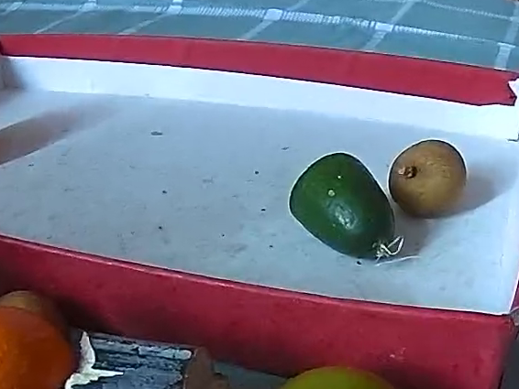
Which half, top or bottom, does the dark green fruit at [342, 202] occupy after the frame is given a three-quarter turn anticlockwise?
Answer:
Bottom
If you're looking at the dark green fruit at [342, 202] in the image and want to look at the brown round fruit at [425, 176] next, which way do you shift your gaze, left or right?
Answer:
Right
